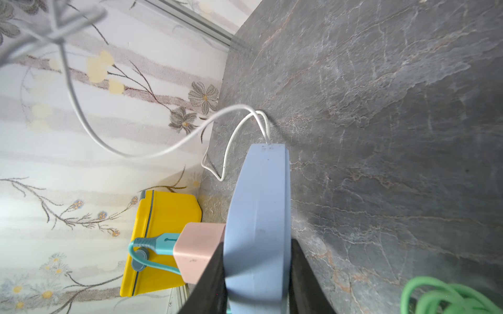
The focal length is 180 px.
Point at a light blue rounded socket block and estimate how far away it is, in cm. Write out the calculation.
Location: (257, 243)
Endpoints: (225, 228), (290, 229)
Span in the image = √((290 - 225)² + (229 - 228)²) = 65 px
True span ≈ 2.8 cm
Depth = focal length · true span / span in the image = 180 · 2.8 / 65 = 7.8 cm
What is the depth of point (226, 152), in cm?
41.4
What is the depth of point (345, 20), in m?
0.19
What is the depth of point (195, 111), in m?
0.61
